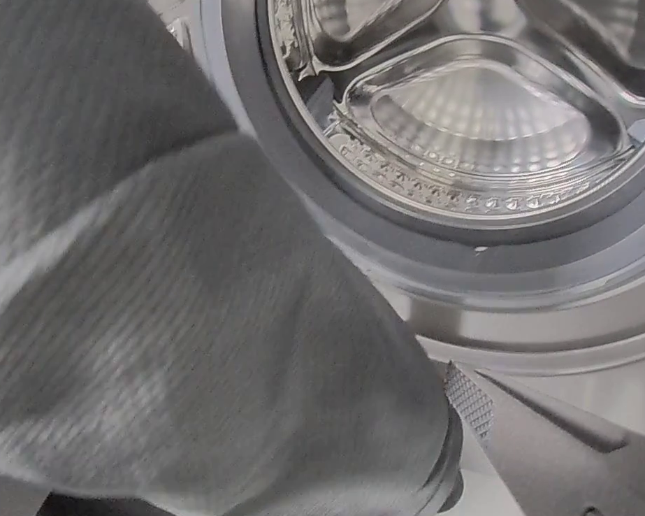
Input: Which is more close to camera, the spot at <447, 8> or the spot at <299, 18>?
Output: The spot at <447, 8>
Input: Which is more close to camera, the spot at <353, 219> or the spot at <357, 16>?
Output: The spot at <353, 219>
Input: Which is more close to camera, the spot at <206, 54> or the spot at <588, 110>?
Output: The spot at <206, 54>
